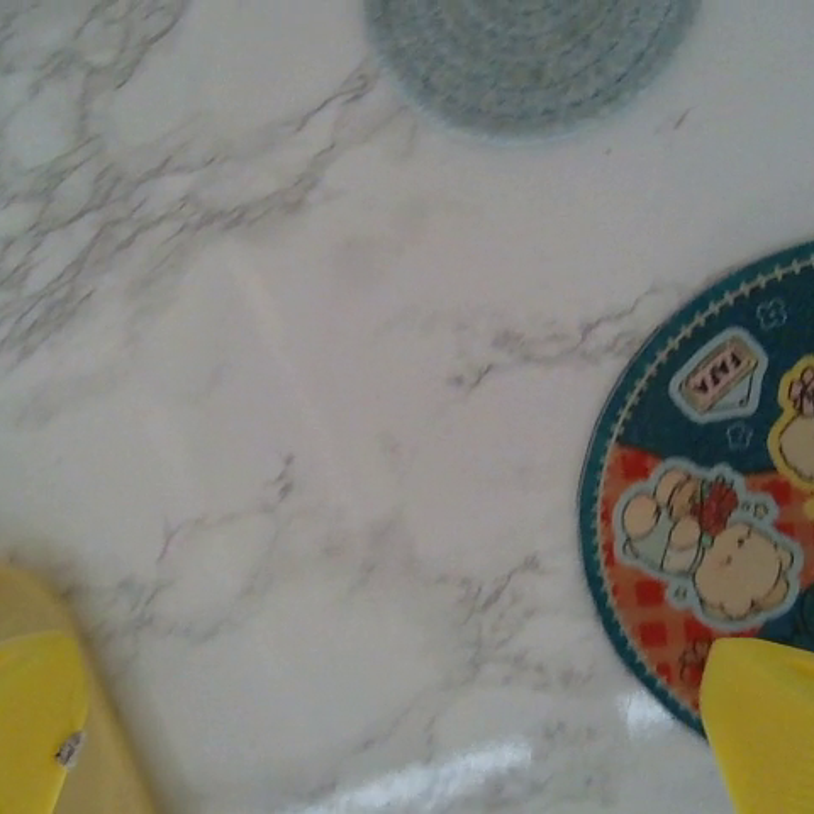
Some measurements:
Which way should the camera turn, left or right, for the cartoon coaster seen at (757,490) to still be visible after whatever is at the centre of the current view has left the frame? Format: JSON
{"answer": "right"}

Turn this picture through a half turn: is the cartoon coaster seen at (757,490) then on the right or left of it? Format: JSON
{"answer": "left"}

